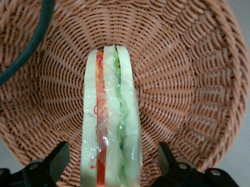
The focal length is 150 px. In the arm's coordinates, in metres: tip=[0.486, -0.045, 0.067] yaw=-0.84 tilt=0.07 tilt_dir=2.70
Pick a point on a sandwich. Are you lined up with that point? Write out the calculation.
Sandwich: pixel (111, 121)
Going straight down, the gripper lands at: (114, 143)
Gap right in the picture ≈ 0.002 m
Gap up in the picture ≈ 0.037 m
Picture right, in the arm's axes = (cos(yaw), sin(yaw)) = (cos(-0.84), sin(-0.84)) = (0.667, -0.745)
Picture up, in the arm's axes = (-sin(yaw), cos(yaw)) = (0.745, 0.667)
Move = gap right · picture right + gap up · picture up = 0.002 · (0.667, -0.745) + 0.037 · (0.745, 0.667) = (0.029, 0.023) m
Goal = tip + move = (0.486, -0.045) + (0.029, 0.023) = (0.515, -0.022) m
Length of the move = √(0.029² + 0.023²) = 0.037 m
Lined up (within 0.02 m)? 0.037 ≥ 0.02, so no
